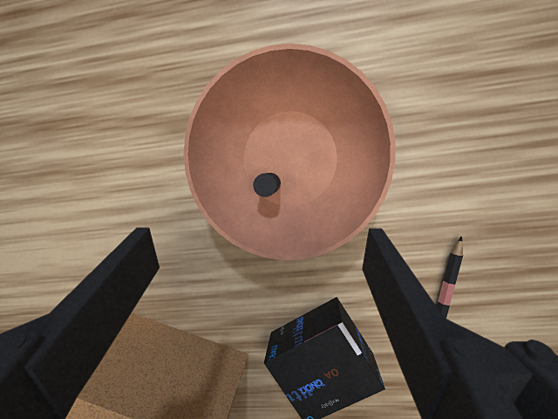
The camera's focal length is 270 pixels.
Q: How far from the pencil near (450, 278) is the cap near (266, 184) in m?
A: around 0.156 m
Q: How far away does the pencil near (450, 278) sit from the point where this was shot in m?
A: around 0.208 m
Q: What is the distance between the camera and the box near (323, 361) in m?
A: around 0.195 m
Q: How far does the bowl near (295, 140) lie from the point of view of this shot in m?
A: around 0.210 m
